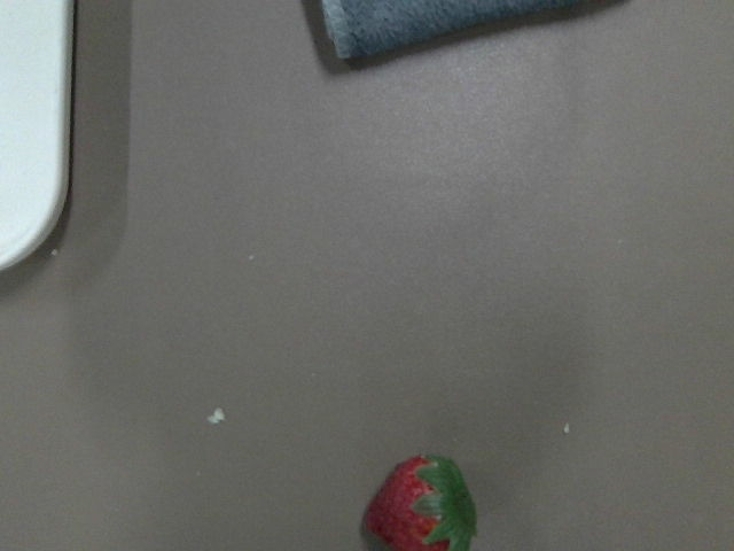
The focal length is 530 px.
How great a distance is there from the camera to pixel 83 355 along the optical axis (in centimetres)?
18.9

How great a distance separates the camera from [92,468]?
18.6 cm

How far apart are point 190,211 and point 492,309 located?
116 millimetres

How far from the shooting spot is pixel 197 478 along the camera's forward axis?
7.33 inches

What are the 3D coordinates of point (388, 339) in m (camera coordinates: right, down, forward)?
(0.007, 0.024, 0.191)

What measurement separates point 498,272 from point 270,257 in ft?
0.274

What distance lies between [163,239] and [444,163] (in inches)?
4.20

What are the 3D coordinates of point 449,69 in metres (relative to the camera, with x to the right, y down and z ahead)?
(0.030, -0.077, 0.200)

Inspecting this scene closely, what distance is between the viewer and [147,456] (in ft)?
0.612

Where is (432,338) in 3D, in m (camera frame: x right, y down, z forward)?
(0.023, 0.023, 0.192)

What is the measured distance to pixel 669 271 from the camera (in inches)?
7.69

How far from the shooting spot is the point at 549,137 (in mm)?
199

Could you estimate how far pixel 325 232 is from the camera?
194 millimetres

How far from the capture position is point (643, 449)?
19.0cm

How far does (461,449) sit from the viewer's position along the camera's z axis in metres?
0.188

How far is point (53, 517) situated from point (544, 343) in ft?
0.603

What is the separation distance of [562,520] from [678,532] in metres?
0.042

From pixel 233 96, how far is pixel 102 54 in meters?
0.051
